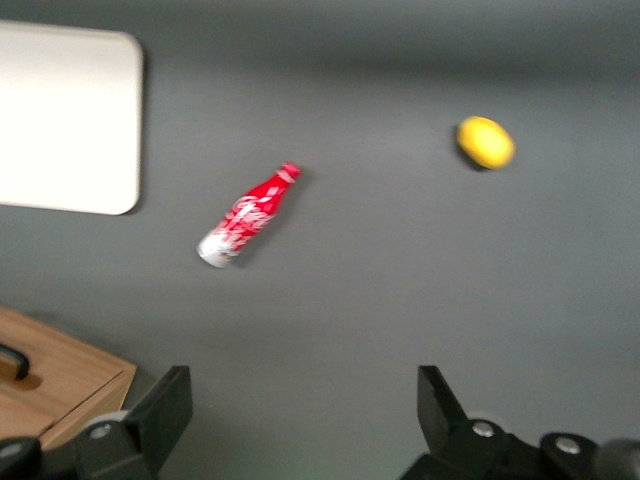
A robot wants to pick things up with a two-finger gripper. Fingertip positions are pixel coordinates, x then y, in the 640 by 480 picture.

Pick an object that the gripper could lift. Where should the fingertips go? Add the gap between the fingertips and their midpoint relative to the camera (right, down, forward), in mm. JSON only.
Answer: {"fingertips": [[235, 197], [270, 231]], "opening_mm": 72, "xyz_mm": [-107, -39, 576]}

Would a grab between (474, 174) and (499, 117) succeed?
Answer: Yes

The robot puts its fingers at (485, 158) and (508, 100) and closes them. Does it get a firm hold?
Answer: No

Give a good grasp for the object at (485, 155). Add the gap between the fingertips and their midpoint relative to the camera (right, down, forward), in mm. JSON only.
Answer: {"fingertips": [[464, 163], [500, 123]], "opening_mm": 77, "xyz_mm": [232, -143, 564]}

